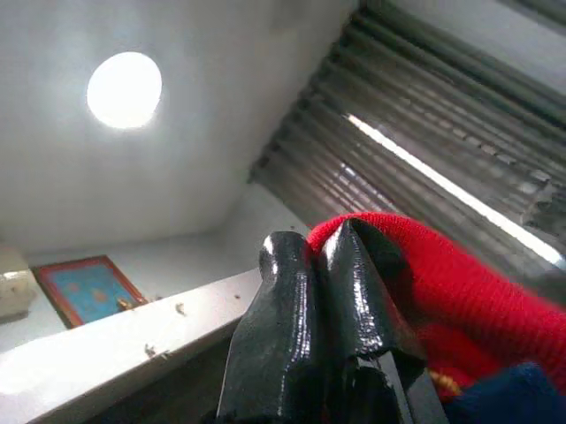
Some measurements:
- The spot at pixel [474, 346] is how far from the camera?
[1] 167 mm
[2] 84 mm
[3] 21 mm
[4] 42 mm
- 2
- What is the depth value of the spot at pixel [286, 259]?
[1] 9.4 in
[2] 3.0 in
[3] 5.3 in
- 2
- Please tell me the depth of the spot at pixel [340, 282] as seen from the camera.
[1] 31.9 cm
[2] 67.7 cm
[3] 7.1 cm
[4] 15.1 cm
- 3
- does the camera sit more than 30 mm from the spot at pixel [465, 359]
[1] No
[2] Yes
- 2
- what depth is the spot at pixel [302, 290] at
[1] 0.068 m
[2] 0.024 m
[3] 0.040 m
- 1
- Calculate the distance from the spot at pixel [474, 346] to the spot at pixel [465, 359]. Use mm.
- 4 mm
